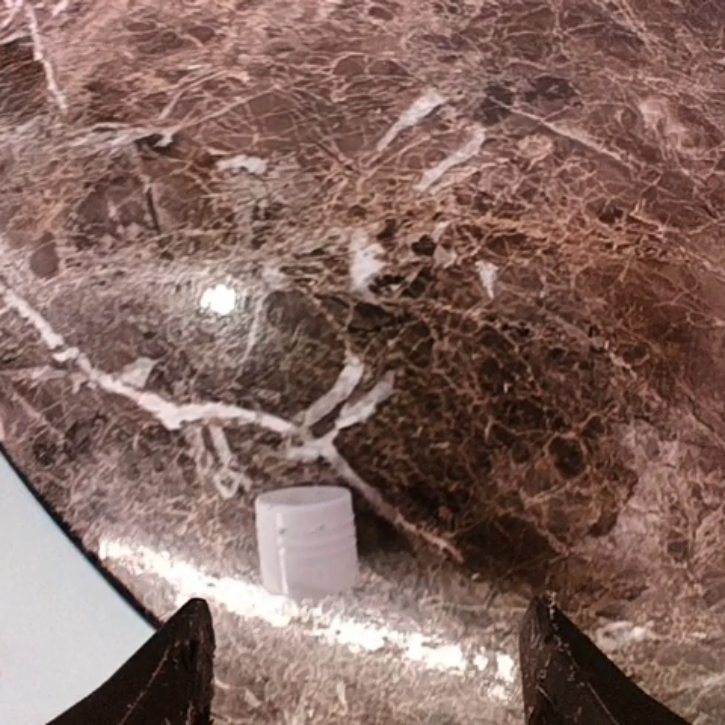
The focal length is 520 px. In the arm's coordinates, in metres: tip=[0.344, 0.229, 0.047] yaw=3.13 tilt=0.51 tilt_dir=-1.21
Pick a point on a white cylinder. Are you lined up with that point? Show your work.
White cylinder: at (307, 524)
Where the gripper would land: (393, 567)
Error right in the picture: about -0.015 m
Error up in the picture: about 0.017 m
Picture right, in the arm's axes = (cos(yaw), sin(yaw)) = (cos(3.13), sin(3.13)) = (-1.000, 0.012)
Picture up, in the arm's axes = (-sin(yaw), cos(yaw)) = (-0.012, -1.000)
Move = error right * picture right + error up * picture up = -0.015 * (-1.000, 0.012) + 0.017 * (-0.012, -1.000) = (0.015, -0.017) m
Goal = tip + move = (0.344, 0.229) + (0.015, -0.017) = (0.359, 0.212) m
Length of the move = sqrt(0.015^2 + (-0.017)^2) = 0.023 m
Lined up (within 0.02 m)? 0.023 >= 0.02, so no
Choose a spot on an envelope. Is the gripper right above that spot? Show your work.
Envelope: at (27, 626)
Where the gripper would land: (393, 567)
Error right in the picture: about -0.144 m
Error up in the picture: about -0.050 m
Picture right, in the arm's axes = (cos(yaw), sin(yaw)) = (cos(3.13), sin(3.13)) = (-1.000, 0.012)
Picture up, in the arm's axes = (-sin(yaw), cos(yaw)) = (-0.012, -1.000)
Move = error right * picture right + error up * picture up = -0.144 * (-1.000, 0.012) + (-0.050) * (-0.012, -1.000) = (0.145, 0.048) m
Goal = tip + move = (0.344, 0.229) + (0.145, 0.048) = (0.489, 0.277) m
Length of the move = sqrt(0.145^2 + 0.048^2) = 0.153 m
Lined up (within 0.02 m)? 0.153 >= 0.02, so no
